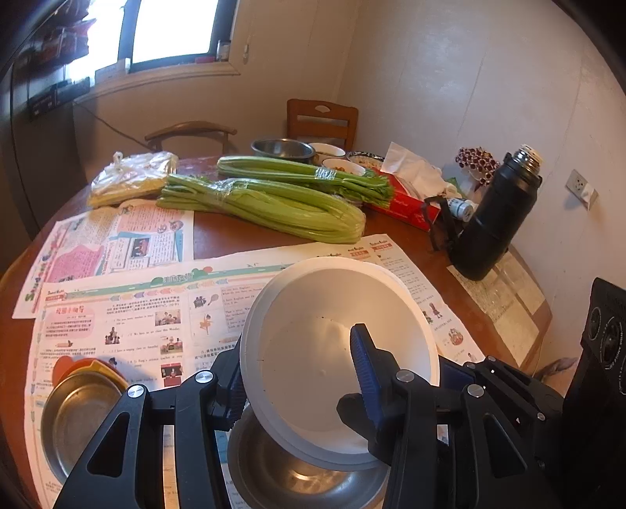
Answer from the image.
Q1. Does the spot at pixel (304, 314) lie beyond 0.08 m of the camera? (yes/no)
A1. yes

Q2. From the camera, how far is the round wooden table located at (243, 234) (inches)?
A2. It's roughly 15.2 in from the lens.

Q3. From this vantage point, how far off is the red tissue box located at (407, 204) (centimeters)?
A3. I'd estimate 47.9 cm.

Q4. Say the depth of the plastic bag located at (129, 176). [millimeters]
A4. The camera is 383 mm from the plastic bag located at (129, 176).

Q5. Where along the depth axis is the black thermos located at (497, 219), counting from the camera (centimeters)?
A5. Estimated at 33.3 cm.

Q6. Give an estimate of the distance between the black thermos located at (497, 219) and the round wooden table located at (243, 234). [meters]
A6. I get 0.454 m.

